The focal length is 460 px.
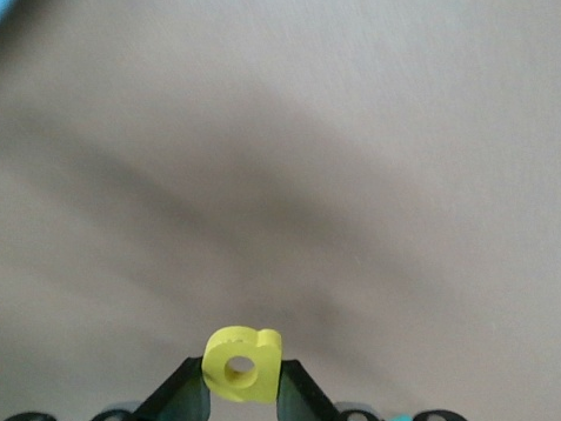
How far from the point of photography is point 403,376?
208 mm

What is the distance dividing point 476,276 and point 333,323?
6.4cm

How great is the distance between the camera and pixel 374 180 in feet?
0.60

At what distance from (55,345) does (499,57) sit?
219mm

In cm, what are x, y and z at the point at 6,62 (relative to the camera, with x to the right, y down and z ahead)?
(-10.2, -5.5, 16.6)

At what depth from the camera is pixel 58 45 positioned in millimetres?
165

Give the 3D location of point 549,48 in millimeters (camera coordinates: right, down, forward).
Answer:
(99, -60, 168)

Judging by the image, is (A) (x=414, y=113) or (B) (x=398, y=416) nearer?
(A) (x=414, y=113)

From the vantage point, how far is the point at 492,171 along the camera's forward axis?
18.1 cm

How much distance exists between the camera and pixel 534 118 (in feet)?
0.58

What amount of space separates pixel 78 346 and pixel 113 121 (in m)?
0.10

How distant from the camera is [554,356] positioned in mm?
206

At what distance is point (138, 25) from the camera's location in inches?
6.45

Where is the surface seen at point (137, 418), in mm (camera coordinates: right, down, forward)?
(-36, 53, 114)

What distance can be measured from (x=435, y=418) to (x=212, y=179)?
115mm

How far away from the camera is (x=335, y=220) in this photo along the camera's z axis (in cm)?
18.7

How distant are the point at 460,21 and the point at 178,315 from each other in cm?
16.2

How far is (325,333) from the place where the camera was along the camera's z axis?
7.93 inches

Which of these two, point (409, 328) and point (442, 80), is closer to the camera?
point (442, 80)

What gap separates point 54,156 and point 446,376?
19.4 centimetres
